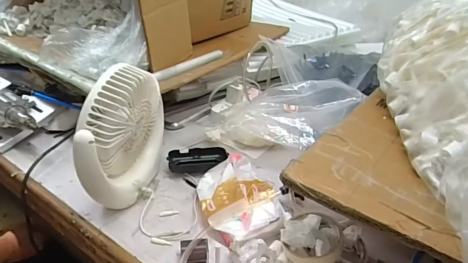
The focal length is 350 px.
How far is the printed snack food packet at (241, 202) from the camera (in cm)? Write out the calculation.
Edges: (215, 166), (266, 237)
Physical size ≈ 13.6 cm
Apparent size = √((266 − 215)² + (237 − 166)²) = 87 px
Distance from the camera = focal length × physical size ÷ apparent size = 350 × 13.6 ÷ 87 = 54.7 cm
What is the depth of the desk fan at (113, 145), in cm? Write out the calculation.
Edges: (131, 65), (107, 208)
Physical size ≈ 22.8 cm
Apparent size = √((131 − 107)² + (208 − 65)²) = 145 px
Distance from the camera = focal length × physical size ÷ apparent size = 350 × 22.8 ÷ 145 = 55.0 cm
